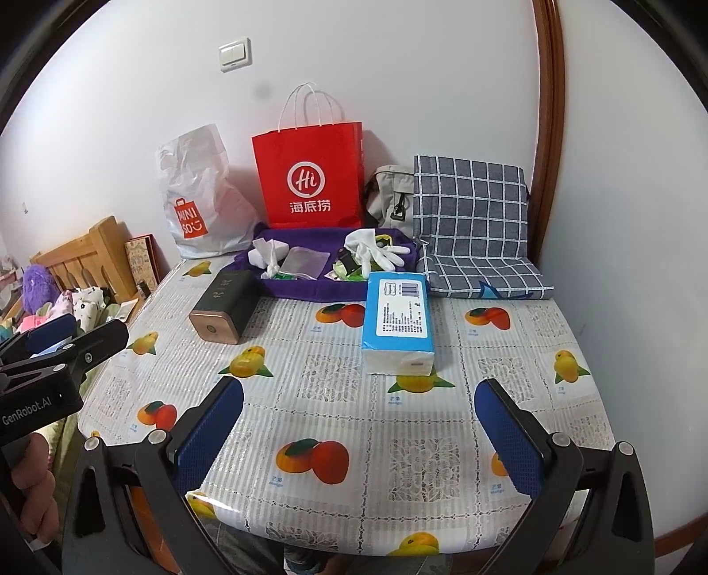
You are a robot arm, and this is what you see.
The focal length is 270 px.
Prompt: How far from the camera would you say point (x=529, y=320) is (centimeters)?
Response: 41.3 cm

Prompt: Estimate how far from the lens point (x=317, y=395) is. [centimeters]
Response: 33.2 cm

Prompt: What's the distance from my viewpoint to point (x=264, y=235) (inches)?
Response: 24.5 in

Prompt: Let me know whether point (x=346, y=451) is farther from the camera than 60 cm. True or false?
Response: False

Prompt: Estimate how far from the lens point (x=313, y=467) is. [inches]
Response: 10.2 in

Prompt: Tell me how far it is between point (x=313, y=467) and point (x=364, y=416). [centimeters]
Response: 8.8 cm

